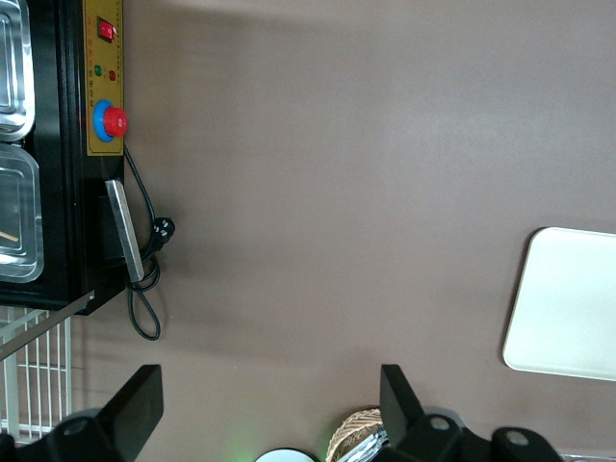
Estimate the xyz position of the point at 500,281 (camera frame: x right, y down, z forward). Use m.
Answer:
(0.318, 0.077, 0.625)

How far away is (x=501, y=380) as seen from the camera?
0.663 meters

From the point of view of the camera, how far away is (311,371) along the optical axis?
668 millimetres

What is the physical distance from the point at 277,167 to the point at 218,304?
257mm

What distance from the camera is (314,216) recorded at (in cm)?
60.8

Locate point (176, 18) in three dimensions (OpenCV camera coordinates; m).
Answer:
(-0.201, -0.325, 0.555)

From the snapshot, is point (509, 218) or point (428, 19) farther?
point (509, 218)

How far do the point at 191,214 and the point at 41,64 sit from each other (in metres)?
0.270

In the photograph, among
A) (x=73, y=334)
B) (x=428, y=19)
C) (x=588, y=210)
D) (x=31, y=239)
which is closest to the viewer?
(x=31, y=239)

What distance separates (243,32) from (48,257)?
1.356ft

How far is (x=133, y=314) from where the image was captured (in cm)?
65.2

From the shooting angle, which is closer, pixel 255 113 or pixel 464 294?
pixel 255 113

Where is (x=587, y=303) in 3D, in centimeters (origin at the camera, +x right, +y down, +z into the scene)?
(46.8, 11.4, 62.7)

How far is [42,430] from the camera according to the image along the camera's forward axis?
0.711 m

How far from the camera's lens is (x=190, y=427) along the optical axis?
69.8 cm

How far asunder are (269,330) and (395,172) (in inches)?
13.48

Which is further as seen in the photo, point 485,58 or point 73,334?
point 73,334

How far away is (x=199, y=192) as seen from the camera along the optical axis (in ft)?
1.985

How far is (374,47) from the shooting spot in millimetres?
554

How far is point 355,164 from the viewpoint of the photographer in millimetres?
590

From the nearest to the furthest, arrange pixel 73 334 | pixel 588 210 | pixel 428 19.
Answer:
pixel 428 19 < pixel 588 210 < pixel 73 334

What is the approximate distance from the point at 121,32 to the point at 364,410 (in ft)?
2.403

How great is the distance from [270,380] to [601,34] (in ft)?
2.481
